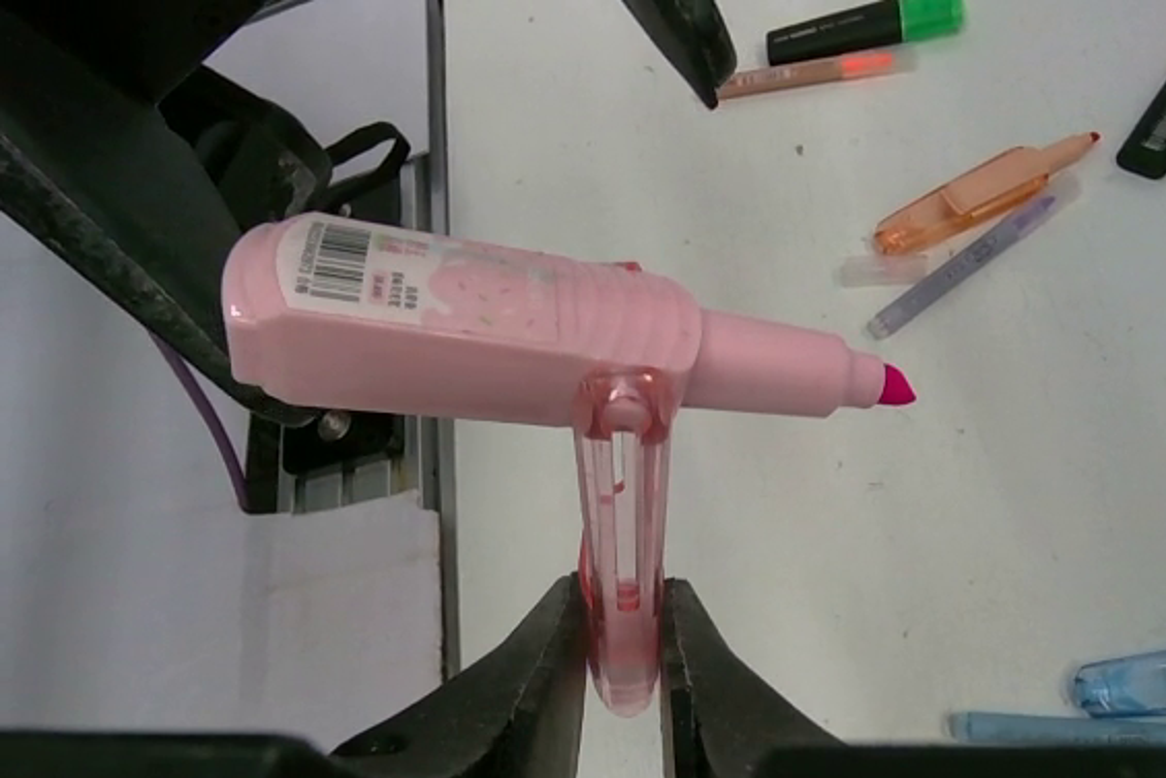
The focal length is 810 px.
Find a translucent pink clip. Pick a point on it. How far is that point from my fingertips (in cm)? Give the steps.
Where the fingertips would meet: at (626, 597), depth ≈ 14.9 cm
Translucent pink clip: at (626, 411), depth ≈ 8.8 cm
Ahead = object depth - fingertip depth = 8.8 - 14.9 = -6.1 cm
Right of the fingertips ≈ 0.3 cm
Down from the fingertips ≈ -2.7 cm
Distance = √(ahead² + right² + down²) = √((-6.1)² + 0.3² + (-2.7)²) = 6.7 cm
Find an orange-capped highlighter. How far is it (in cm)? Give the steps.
Position in the image: (1006, 180)
Opposite edges: (882, 251), (1092, 132)
Size in pixels = √((1092 - 882)² + (251 - 132)²) = 241 px
True size ≈ 11.5 cm
Distance = focal length · true size / size in pixels = 810 · 11.5 / 241 = 38.7 cm
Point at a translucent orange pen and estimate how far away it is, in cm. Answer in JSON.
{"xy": [863, 62], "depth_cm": 43.7}
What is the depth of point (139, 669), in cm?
43.4
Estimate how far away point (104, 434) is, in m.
0.506
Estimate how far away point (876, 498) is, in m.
0.358
